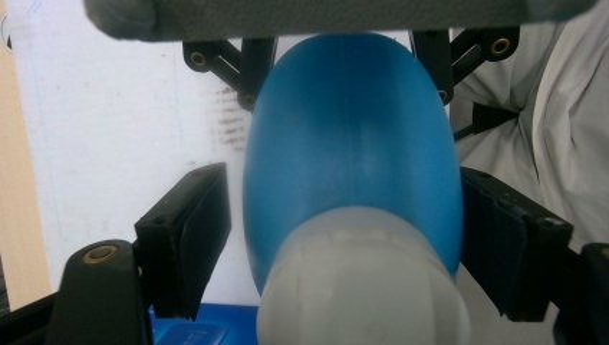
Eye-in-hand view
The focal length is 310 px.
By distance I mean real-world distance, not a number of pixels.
The spot at (375, 170) and the spot at (188, 278) sit about 5.1 centimetres from each other.
The photo places the spot at (188, 278) at a depth of 7.5 centimetres.
The spot at (129, 178) is at a depth of 38.0 centimetres.
The spot at (104, 120) appears at a camera distance of 37.3 centimetres.
The 3D distance between the spot at (129, 178) and the spot at (86, 32) comes to 17.6 centimetres.
Checking the spot at (375, 170) against the spot at (86, 32), the one with less depth is the spot at (375, 170).
The camera's distance to the spot at (223, 216) comes out to 10.0 centimetres.
distance from the spot at (223, 216) to the spot at (66, 237) is roughly 42.0 centimetres
